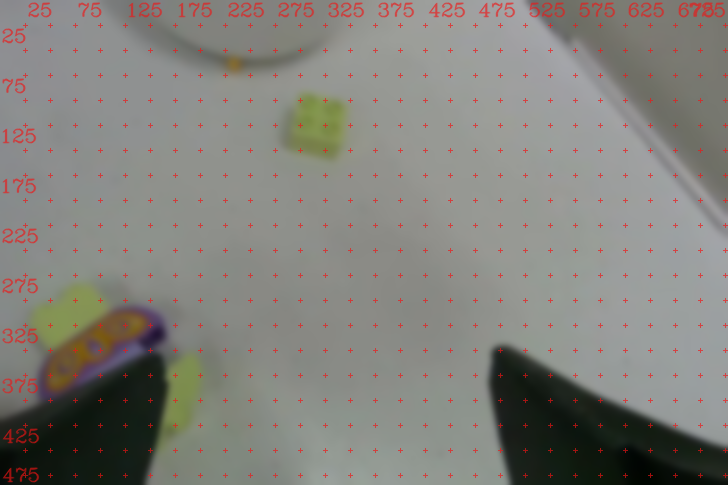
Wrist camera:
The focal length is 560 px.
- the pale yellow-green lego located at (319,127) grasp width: 3.4 centimeters
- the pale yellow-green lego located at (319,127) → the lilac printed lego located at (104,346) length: 18.0 centimeters
